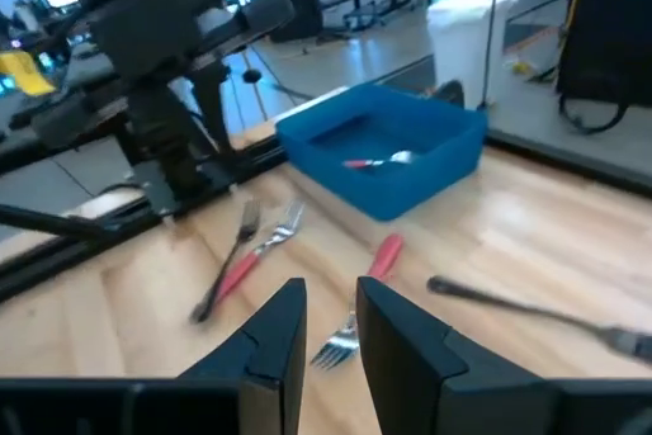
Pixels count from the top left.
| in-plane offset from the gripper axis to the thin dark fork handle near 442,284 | right: 127 mm / down: 137 mm |
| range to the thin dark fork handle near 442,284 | 390 mm |
